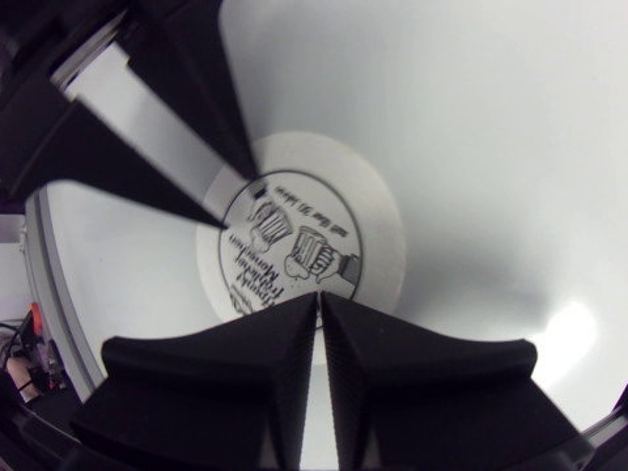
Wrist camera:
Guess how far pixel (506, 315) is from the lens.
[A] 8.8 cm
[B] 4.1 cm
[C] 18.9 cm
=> [A]
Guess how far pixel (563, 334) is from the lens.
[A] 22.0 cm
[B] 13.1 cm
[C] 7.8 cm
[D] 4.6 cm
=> [C]
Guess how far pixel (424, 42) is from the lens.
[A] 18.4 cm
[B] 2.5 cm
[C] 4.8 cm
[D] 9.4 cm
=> [D]
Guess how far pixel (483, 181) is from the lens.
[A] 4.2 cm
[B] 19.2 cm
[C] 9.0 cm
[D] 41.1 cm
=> [C]
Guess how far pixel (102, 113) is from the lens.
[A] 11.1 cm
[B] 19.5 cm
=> [B]
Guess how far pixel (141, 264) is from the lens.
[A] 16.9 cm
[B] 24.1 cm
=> [A]
